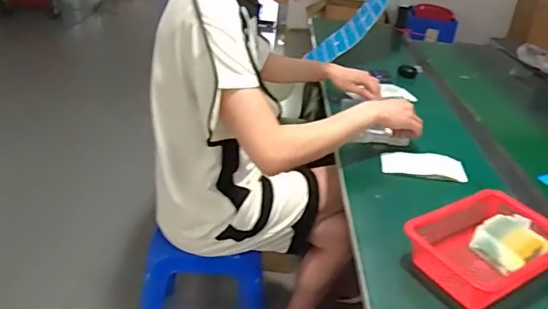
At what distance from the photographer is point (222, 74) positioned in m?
0.855

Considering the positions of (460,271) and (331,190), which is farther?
(331,190)

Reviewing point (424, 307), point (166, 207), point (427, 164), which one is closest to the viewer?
point (424, 307)

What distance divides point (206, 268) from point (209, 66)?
0.591 meters

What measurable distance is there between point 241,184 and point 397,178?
362 millimetres

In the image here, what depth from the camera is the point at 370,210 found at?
34.61 inches

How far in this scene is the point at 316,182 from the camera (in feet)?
3.918

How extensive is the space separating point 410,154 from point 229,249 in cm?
46.9

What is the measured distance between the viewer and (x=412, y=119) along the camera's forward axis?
3.327ft

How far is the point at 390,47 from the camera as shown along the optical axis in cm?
204.6

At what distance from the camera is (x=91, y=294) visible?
5.492 ft

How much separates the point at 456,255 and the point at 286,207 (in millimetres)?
468

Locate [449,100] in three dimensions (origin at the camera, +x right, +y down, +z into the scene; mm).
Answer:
(480, -147, 1311)

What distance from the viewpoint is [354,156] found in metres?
1.032

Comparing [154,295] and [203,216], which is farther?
[154,295]

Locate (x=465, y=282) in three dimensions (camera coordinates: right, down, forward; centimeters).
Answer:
(26.0, 17.3, 67.1)

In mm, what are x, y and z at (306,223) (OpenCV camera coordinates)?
(79, 162, 1193)

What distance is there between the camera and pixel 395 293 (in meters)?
0.695

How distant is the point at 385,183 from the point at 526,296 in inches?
13.01

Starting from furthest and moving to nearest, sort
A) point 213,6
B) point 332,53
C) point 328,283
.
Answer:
point 332,53 > point 328,283 > point 213,6

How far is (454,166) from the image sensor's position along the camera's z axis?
0.997 meters

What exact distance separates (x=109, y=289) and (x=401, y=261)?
1.182 meters
